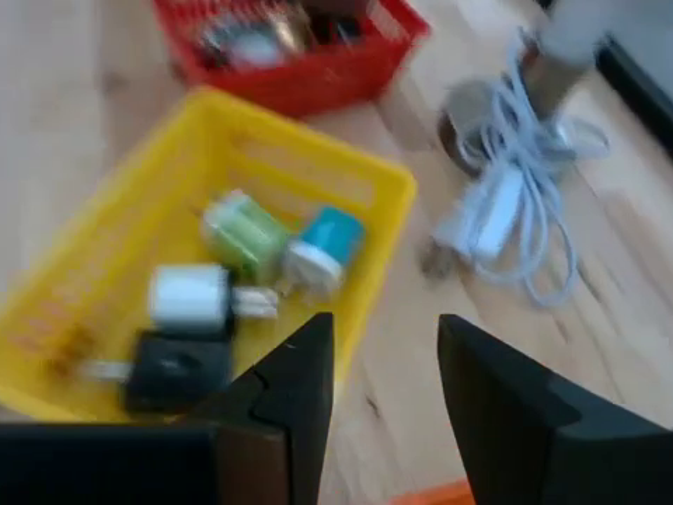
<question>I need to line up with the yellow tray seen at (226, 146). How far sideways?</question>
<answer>The lateral shift required before the jaws line up with the yellow tray seen at (226, 146) is 71 millimetres left.</answer>
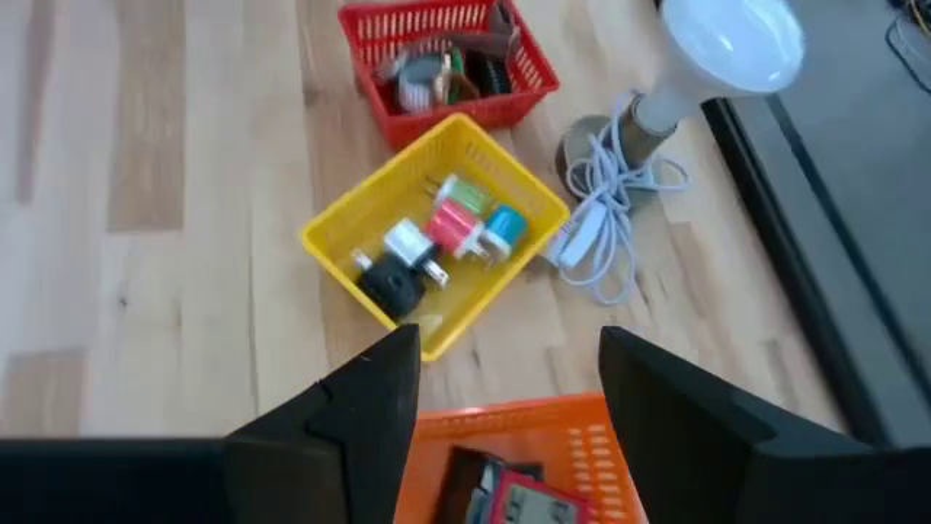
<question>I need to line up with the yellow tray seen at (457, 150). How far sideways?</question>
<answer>The lateral shift required before the jaws line up with the yellow tray seen at (457, 150) is 18 millimetres left.</answer>
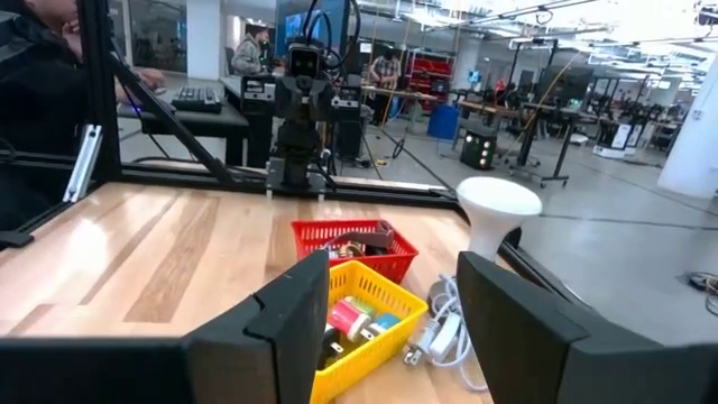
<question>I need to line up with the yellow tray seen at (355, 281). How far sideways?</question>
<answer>The lateral shift required before the jaws line up with the yellow tray seen at (355, 281) is 17 millimetres left.</answer>
